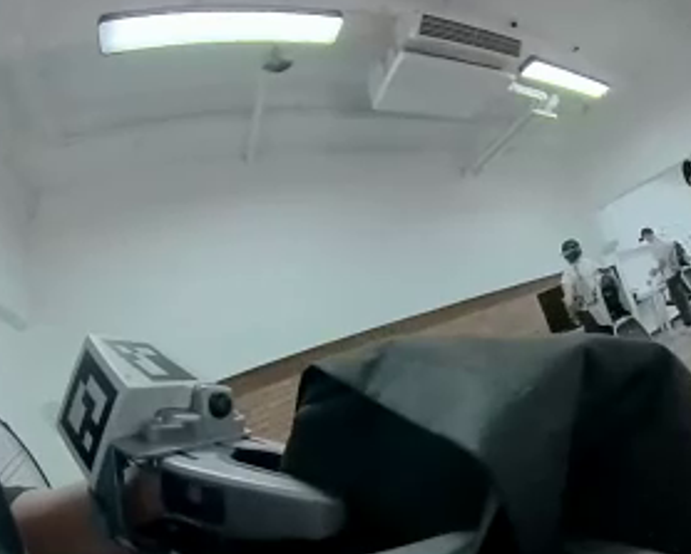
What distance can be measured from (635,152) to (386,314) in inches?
143.63

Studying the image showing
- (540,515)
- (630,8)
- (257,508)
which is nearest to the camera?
(540,515)

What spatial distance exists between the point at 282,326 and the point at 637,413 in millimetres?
3235

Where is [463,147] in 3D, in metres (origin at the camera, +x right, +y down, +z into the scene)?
(1.250, -1.524, 4.184)

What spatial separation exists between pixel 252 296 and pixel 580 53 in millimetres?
3925

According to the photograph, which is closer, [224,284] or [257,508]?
[257,508]

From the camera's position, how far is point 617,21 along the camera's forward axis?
2.70 m

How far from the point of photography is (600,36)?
2.92 meters

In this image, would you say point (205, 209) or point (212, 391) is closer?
point (212, 391)

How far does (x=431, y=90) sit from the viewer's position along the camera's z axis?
9.093ft

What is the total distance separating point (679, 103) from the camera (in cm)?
298.6

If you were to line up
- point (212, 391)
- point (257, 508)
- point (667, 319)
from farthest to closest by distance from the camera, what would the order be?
point (667, 319), point (212, 391), point (257, 508)

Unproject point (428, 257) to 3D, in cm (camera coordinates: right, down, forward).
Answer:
(78.9, -20.5, 369.2)

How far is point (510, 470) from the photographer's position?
80 millimetres

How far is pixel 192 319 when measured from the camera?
3132 mm

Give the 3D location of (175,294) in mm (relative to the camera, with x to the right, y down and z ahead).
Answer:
(-1343, 108, 3162)

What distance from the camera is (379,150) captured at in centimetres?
393.6

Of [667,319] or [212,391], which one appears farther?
[667,319]

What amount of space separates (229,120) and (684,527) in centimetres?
389.8

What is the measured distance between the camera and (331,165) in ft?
12.39

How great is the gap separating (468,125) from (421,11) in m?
1.94

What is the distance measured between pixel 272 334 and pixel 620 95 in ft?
15.25

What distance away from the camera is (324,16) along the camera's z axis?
2067 millimetres
